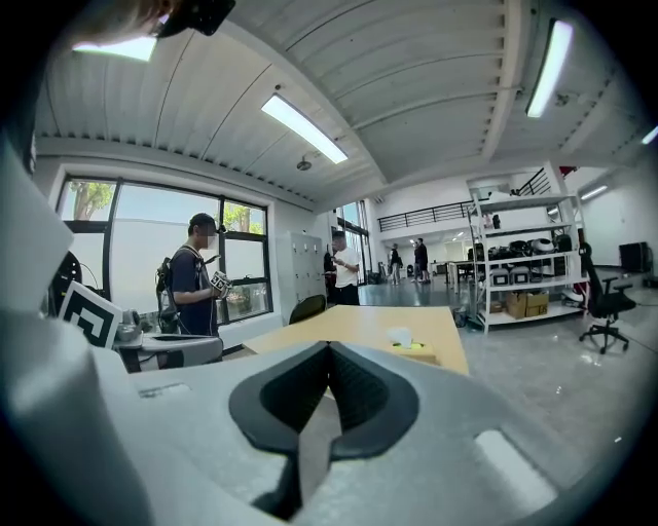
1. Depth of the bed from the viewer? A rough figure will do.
I can't find the bed in this picture.
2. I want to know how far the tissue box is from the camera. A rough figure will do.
0.4 m
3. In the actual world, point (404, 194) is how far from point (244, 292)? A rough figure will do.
5.4 m
